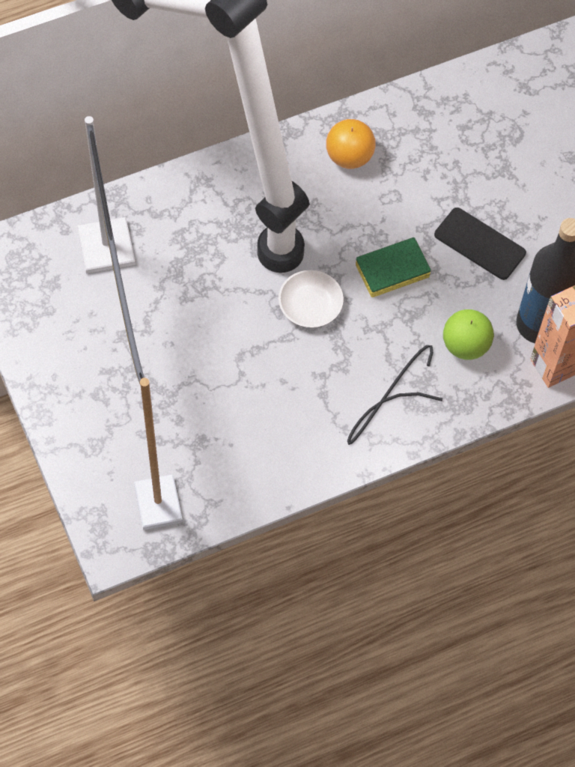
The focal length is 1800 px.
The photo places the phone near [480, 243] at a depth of 2.91 m.
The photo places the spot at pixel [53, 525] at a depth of 3.61 m.
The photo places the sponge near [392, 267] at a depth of 2.87 m.
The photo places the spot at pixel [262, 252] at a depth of 2.87 m.
